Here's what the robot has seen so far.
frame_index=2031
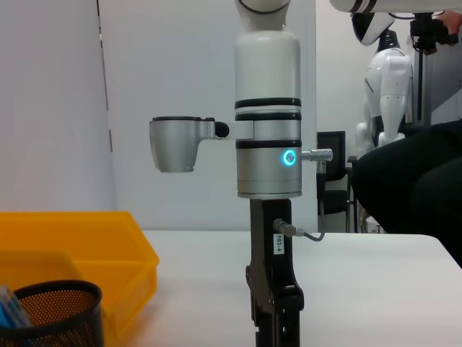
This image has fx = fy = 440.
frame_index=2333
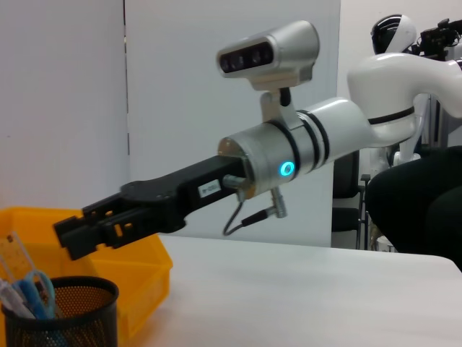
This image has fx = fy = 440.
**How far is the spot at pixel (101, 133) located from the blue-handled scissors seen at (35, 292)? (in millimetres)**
497 millimeters

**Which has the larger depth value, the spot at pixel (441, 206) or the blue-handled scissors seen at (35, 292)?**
the spot at pixel (441, 206)

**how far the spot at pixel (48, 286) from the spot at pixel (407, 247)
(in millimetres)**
1104 millimeters

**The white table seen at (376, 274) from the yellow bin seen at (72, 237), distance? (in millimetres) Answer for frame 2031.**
405 millimeters

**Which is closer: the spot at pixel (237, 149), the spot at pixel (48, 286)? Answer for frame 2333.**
the spot at pixel (48, 286)

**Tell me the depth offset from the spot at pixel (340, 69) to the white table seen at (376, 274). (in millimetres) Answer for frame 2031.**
-2151 millimeters

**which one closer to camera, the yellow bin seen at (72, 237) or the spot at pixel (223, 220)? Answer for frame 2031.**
the yellow bin seen at (72, 237)

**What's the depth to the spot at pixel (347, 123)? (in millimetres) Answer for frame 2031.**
2806 millimeters

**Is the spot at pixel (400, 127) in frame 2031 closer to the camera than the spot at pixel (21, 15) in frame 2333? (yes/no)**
no

